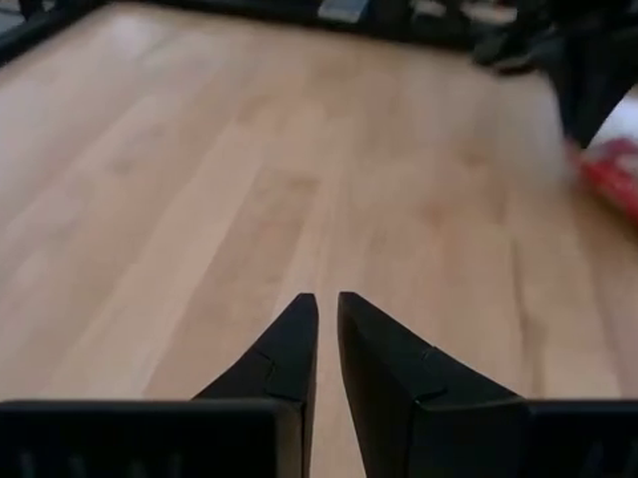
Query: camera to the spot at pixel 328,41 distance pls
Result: That's 20.4 in.
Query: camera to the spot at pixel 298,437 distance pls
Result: That's 2.2 in.
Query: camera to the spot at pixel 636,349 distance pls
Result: That's 10.1 in.
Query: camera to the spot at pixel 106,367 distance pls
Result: That's 8.3 in.
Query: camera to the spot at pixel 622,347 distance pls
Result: That's 10.1 in.
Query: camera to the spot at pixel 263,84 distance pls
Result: That's 17.1 in.
